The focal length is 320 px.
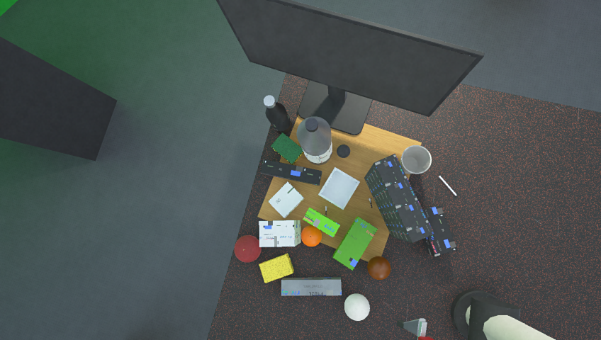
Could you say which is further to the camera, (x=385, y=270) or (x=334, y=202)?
(x=334, y=202)

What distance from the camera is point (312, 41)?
72.3 centimetres

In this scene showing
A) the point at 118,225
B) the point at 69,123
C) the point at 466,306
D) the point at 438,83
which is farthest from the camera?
the point at 118,225

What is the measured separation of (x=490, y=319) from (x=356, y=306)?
1.072 ft

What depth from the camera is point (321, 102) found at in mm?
1064

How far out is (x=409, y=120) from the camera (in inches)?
40.76

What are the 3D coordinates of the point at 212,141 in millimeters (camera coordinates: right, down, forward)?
(-500, -162, 1833)

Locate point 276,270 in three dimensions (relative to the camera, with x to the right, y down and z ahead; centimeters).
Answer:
(-7.1, 30.1, 97.2)

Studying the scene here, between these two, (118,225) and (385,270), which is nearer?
(385,270)

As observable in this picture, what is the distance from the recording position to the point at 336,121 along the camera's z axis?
3.440ft

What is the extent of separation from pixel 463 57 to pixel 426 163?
0.407 m

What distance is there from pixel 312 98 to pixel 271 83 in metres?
0.842

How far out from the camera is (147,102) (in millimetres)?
1915

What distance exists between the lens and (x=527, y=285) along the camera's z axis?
0.926 m

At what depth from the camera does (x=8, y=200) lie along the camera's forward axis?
1917 mm

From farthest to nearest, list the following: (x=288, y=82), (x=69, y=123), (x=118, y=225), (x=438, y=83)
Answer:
(x=118, y=225)
(x=69, y=123)
(x=288, y=82)
(x=438, y=83)

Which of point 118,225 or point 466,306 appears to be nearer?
point 466,306

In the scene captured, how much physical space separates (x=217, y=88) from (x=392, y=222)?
1.401m

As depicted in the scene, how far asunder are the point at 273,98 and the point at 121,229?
1.435 meters

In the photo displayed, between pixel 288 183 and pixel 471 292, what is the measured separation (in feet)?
2.004

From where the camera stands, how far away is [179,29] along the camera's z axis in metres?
1.965

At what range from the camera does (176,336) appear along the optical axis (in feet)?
5.547

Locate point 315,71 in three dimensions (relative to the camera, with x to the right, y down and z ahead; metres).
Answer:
(0.039, -0.266, 0.876)
